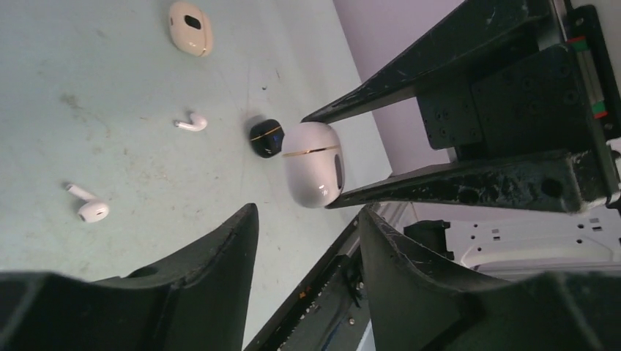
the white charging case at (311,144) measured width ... 0.029 metres
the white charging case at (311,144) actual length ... 0.042 metres
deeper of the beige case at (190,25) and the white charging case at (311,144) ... the beige case
